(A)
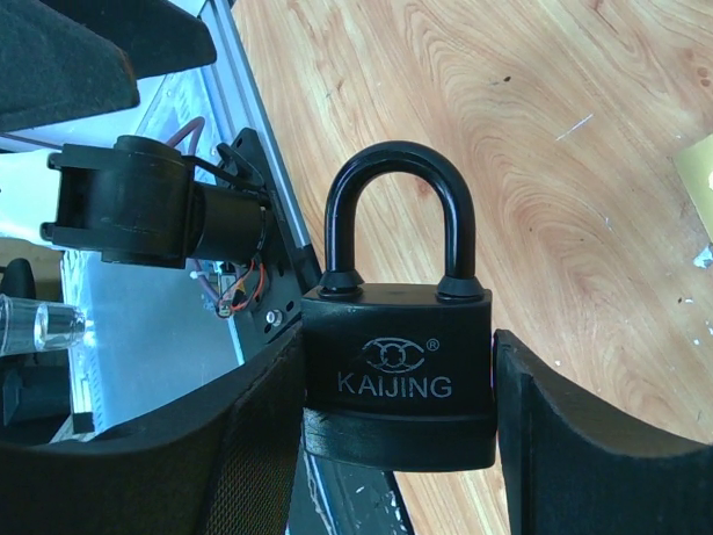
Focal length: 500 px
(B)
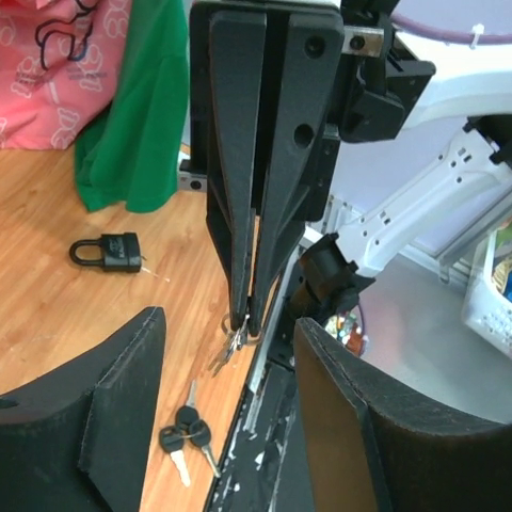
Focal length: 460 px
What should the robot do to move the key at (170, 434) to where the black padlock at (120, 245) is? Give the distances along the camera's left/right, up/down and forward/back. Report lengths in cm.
Left 7.8 centimeters, up 21.0 centimeters, forward 10.0 centimeters.

